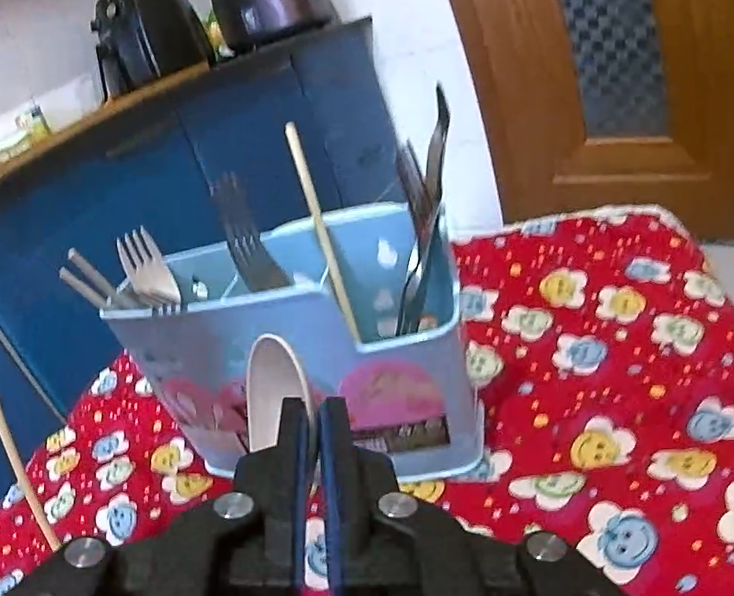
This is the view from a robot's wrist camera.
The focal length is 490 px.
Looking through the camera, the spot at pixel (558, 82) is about 115.5cm away.
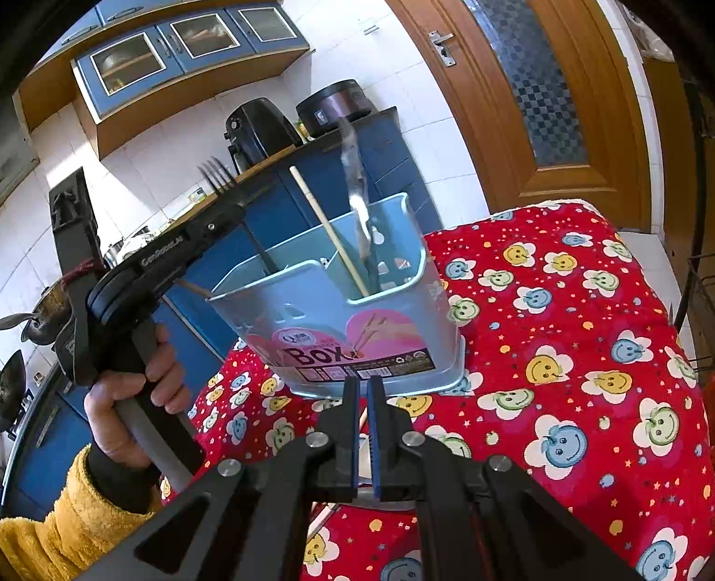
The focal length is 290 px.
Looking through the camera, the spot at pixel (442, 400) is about 19.0cm away.
